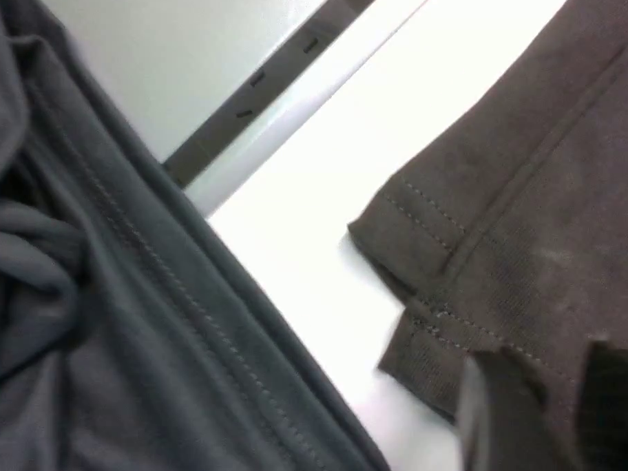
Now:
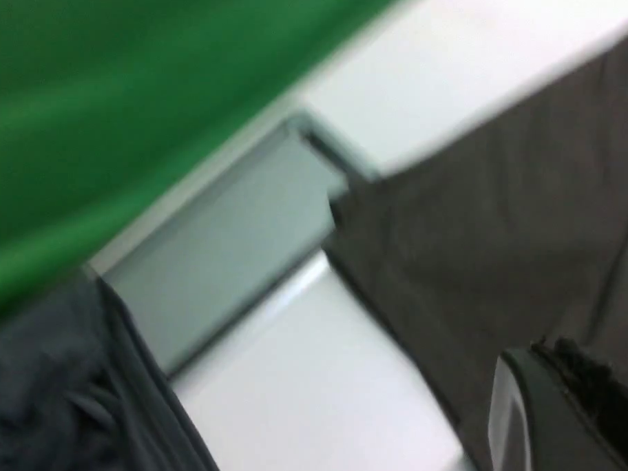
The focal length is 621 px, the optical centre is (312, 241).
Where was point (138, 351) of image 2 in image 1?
[103, 121]
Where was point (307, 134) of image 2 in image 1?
out of view
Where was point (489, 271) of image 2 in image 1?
out of view
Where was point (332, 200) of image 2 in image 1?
out of view
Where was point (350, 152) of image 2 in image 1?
out of view
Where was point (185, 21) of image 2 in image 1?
out of view
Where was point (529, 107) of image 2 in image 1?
out of view
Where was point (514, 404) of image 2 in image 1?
on the gripper
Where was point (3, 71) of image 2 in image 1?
out of view
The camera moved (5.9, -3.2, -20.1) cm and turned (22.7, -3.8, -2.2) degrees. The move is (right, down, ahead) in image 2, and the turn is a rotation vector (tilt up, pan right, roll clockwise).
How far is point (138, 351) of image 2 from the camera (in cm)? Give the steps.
In image 1: (103, 121)
Lens distortion: small
With the camera's turn undone = (103, 121) rotated by (-22.7, 3.8, 2.2) degrees = (148, 363)
Shift in y = 363 − 351 = 12 px
Pixels from centre = 363 − 241 = 122 px
Depth = (focal length × move down − pixels from centre × move ahead) ÷ shift = (621 × (-3.2) − 122 × (-20.1)) ÷ 12 = (-1987.2 − (-2452.2)) ÷ 12 = 465 ÷ 12 = 38.8 cm
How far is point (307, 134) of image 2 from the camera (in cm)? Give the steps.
In image 1: out of view, so can't triangulate
Depth ≈ 43.2 cm
